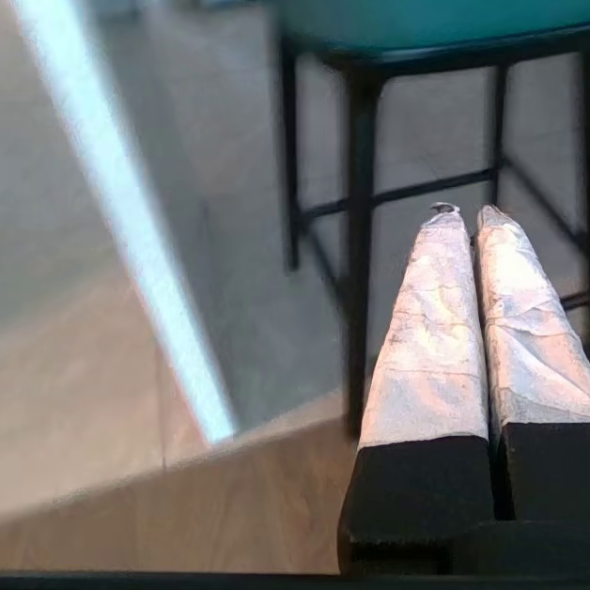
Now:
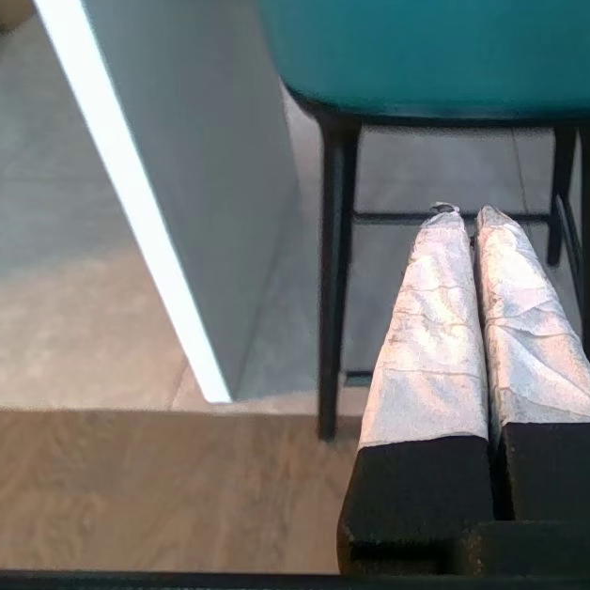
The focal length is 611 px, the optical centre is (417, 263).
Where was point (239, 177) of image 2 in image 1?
[182, 192]
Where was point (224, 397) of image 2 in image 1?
[227, 431]
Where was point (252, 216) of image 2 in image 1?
[196, 235]
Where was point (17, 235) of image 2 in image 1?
out of view
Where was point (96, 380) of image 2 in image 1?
[62, 463]
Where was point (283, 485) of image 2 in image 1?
[332, 497]
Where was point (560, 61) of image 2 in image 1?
out of view
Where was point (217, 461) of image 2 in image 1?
[249, 499]
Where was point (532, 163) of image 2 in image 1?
[430, 137]
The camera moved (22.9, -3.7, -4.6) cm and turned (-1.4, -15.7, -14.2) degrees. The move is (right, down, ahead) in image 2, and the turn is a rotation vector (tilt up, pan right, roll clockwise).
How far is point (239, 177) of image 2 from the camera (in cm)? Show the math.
Match in image 1: (182, 192)
Lens distortion: small
Without the rotation = (182, 192) rotated by (1.4, 15.7, 14.2) degrees = (382, 149)
Shift in x = 382 - 239 = 143 px
Pixels from centre = 382 - 417 = -35 px
Depth = (focal length * move right - pixels from centre * move ahead) / shift = (611 * 22.9 - (-35) * (-4.6)) / 143 = (13991.9 - 161) / 143 = 13830.9 / 143 = 96.7 cm
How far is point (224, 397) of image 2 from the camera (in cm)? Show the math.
Match in image 1: (227, 431)
Lens distortion: small
Without the rotation = (227, 431) rotated by (1.4, 15.7, 14.2) degrees = (368, 378)
Shift in x = 368 - 224 = 144 px
Pixels from centre = 368 - 417 = -49 px
Depth = (focal length * move right - pixels from centre * move ahead) / shift = (611 * 22.9 - (-49) * (-4.6)) / 144 = (13991.9 - 225.4) / 144 = 13766.5 / 144 = 95.6 cm
